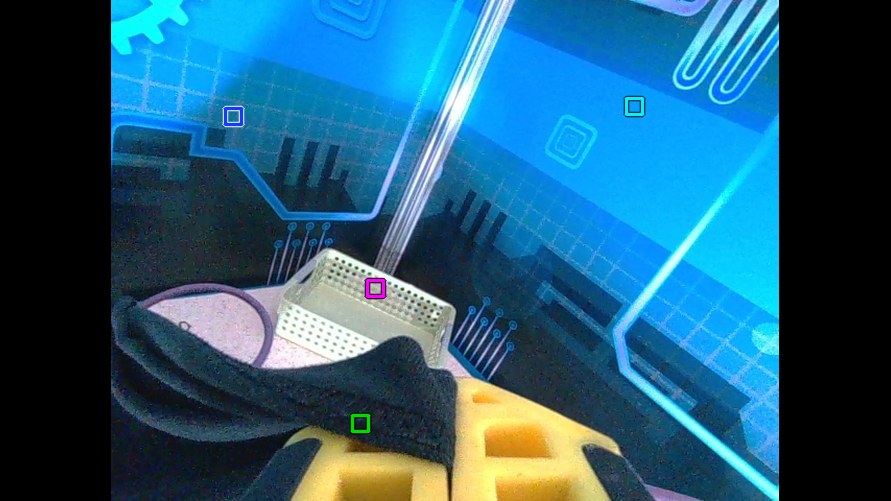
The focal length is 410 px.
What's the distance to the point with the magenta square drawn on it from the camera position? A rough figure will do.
0.85 m
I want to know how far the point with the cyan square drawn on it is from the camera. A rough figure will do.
0.62 m
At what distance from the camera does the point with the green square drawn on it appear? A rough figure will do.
0.07 m
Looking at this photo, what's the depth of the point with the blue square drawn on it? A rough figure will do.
0.58 m
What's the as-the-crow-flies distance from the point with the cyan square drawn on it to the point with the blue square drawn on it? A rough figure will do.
0.60 m
